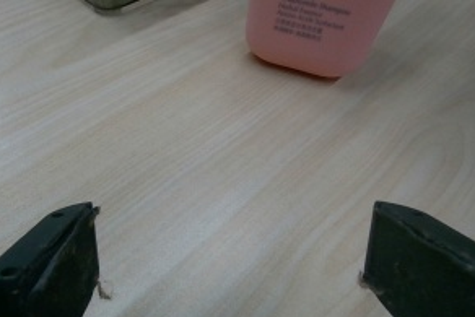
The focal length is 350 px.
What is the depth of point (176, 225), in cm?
14.6
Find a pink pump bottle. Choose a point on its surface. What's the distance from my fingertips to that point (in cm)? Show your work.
Where the fingertips would meet: at (235, 218), depth ≈ 11.4 cm
Pink pump bottle: at (311, 36), depth ≈ 18.2 cm
Forward = object depth - fingertip depth = 18.2 - 11.4 = 6.8 cm
Right of the fingertips ≈ 4.5 cm
Down from the fingertips ≈ -9.0 cm
Straight-line distance = √(forward² + right² + down²) = √(6.8² + 4.5² + (-9.0)²) = 12.1 cm
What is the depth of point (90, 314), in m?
0.124
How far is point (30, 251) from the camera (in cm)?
7.1
